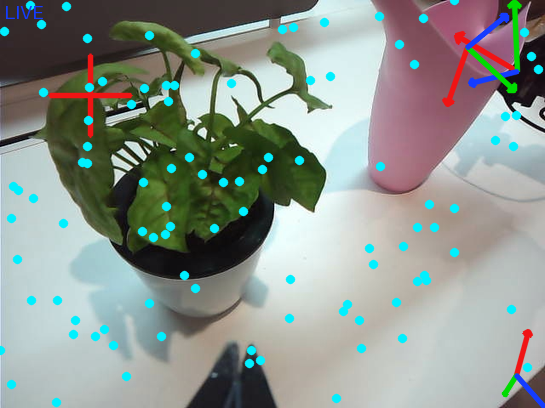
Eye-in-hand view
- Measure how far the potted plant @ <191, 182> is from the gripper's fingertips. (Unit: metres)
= 0.15
